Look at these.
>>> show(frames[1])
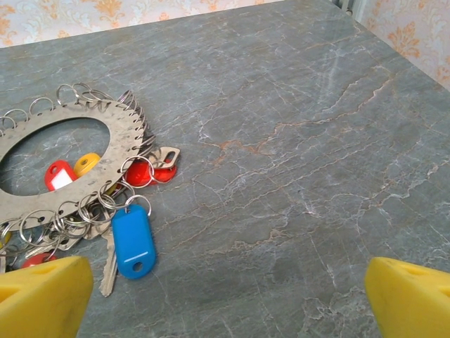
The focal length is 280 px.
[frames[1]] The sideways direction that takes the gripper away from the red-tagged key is right.
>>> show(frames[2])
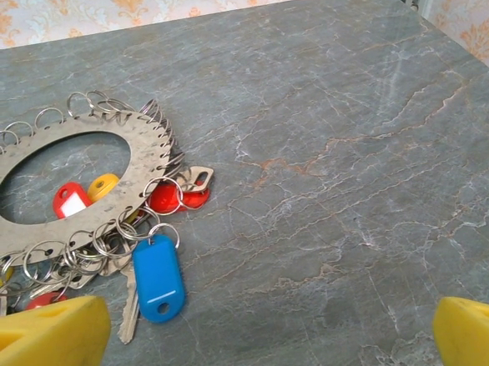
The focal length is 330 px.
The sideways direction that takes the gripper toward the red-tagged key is left.
